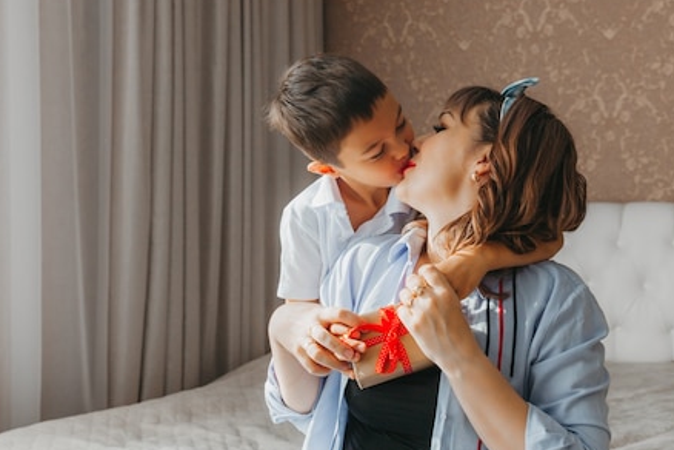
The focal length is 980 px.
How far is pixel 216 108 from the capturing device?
330cm

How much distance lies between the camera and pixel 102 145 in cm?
289

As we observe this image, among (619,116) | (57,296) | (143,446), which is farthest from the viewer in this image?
(619,116)

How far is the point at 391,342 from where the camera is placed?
4.25 feet

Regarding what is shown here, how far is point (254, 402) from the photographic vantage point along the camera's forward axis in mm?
2811

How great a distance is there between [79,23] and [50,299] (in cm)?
78

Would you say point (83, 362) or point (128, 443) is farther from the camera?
point (83, 362)

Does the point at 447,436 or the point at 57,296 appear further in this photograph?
the point at 57,296

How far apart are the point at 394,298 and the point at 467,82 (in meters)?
2.30

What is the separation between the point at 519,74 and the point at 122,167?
4.80 feet

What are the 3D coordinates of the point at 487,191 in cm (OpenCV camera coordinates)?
(20, -4, 131)

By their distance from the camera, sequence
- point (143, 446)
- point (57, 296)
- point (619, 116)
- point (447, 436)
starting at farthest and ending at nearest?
point (619, 116) > point (57, 296) > point (143, 446) > point (447, 436)

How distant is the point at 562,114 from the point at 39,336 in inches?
74.4

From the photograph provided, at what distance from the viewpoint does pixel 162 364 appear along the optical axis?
3125 mm

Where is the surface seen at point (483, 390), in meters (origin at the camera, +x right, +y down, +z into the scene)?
(0.18, 0.21, 1.22)

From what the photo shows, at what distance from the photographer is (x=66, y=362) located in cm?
284

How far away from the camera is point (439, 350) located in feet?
4.06

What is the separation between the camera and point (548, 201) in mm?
1337

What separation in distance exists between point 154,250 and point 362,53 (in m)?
1.27

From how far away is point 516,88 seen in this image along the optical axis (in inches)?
53.5

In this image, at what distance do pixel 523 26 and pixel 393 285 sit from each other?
226 cm

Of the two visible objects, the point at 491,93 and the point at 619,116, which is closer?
the point at 491,93

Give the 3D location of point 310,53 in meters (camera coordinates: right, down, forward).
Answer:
(-0.10, -0.66, 3.78)
